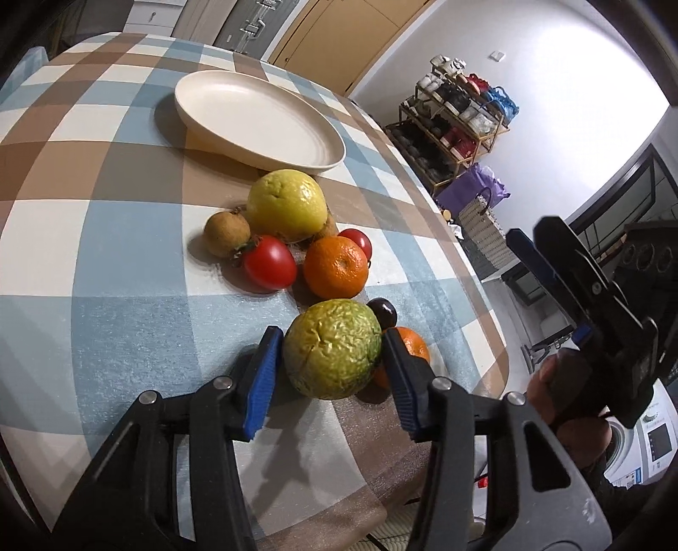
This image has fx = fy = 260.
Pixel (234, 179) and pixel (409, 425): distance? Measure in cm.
22.0 centimetres

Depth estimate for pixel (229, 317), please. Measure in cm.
14.5 centimetres

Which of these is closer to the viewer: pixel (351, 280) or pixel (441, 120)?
pixel (351, 280)

